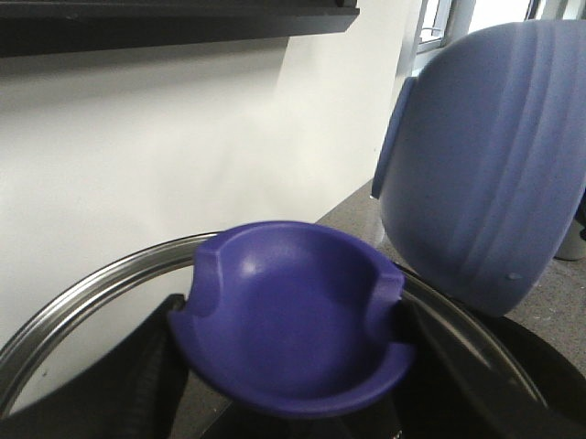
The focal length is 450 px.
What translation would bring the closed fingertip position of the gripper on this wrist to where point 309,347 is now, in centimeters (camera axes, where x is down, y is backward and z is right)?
(0.3, 0.5, 0.4)

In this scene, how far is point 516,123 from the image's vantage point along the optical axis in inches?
8.39

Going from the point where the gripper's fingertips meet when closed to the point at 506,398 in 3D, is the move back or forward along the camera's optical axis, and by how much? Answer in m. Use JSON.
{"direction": "back", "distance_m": 0.043}

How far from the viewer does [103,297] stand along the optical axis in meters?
0.17

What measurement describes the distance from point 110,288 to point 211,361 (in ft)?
0.30

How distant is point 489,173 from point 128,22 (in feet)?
0.64

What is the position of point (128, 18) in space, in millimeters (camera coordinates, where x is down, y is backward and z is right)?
(-91, -227, -82)

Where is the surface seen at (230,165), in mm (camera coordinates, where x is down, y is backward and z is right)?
(-36, -459, -64)

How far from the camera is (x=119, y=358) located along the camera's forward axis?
0.08 metres

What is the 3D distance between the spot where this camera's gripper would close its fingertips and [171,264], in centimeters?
8.2

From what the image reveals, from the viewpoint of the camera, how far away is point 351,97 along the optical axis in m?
0.67

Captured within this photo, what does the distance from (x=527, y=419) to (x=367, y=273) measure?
6.0 centimetres

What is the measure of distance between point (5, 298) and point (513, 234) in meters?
0.31

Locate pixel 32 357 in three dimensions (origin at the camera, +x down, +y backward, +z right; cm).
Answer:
(4.8, -14.1, -8.1)

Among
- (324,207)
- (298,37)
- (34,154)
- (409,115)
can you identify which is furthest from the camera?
(324,207)

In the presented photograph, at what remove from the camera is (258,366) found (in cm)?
10.6

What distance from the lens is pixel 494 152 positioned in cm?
22.0

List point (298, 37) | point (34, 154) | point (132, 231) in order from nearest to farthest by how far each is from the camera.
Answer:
1. point (34, 154)
2. point (132, 231)
3. point (298, 37)

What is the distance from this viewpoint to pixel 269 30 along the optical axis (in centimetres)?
33.7

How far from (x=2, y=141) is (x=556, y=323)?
0.60m

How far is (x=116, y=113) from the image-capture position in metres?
0.32

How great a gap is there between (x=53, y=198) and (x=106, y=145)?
5.1cm

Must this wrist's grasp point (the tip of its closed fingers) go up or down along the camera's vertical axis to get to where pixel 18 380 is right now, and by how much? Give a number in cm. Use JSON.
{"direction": "down", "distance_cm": 2.0}

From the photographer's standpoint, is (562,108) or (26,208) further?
(26,208)

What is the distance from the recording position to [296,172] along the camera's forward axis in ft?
1.94

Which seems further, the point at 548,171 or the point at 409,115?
the point at 409,115

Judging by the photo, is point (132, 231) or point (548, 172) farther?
point (132, 231)
